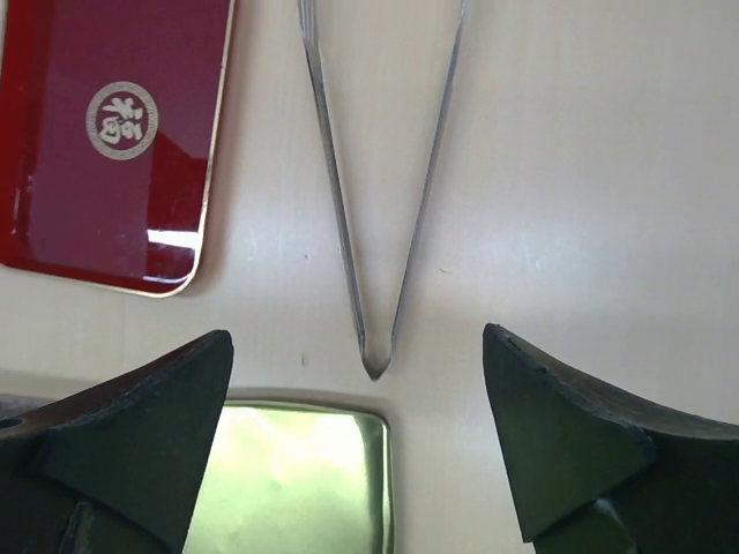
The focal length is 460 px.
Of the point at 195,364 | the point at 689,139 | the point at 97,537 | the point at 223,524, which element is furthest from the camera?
the point at 223,524

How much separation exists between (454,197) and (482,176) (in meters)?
0.023

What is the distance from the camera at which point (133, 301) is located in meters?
0.335

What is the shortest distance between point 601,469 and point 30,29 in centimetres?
44.4

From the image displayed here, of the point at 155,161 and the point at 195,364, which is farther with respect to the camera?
the point at 155,161

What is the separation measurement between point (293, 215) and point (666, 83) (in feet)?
0.852

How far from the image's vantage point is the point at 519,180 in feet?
0.984

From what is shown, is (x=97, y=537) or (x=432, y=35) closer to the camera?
(x=97, y=537)

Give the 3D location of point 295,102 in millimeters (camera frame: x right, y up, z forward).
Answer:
(-53, 124, 317)

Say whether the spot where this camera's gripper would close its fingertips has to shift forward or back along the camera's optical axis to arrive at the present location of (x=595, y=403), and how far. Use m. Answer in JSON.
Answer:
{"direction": "back", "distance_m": 0.066}

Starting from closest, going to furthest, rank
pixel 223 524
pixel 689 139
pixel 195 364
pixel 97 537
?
pixel 97 537 < pixel 195 364 < pixel 689 139 < pixel 223 524

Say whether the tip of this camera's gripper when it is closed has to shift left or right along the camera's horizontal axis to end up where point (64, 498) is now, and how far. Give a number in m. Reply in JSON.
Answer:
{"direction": "left", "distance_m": 0.042}

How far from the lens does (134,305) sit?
13.20 inches

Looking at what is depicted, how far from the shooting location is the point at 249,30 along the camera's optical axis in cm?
31.8

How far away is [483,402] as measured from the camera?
305mm

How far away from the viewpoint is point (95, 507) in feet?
0.250

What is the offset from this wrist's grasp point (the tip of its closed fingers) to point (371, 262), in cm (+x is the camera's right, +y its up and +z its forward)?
(0.5, 3.1, 16.4)

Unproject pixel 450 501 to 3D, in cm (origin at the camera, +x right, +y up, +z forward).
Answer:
(5.4, -15.1, 30.9)

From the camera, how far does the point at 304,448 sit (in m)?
0.319

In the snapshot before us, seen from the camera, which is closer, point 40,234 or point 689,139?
point 689,139

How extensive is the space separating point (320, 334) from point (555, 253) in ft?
0.548

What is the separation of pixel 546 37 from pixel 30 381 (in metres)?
0.449

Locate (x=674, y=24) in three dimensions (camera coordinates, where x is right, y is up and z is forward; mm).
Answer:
(195, 165, 290)

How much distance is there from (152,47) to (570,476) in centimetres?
37.3

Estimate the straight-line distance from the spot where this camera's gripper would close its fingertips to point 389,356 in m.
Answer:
0.167

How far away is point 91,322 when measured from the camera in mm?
340

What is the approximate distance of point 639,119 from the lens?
29.2cm
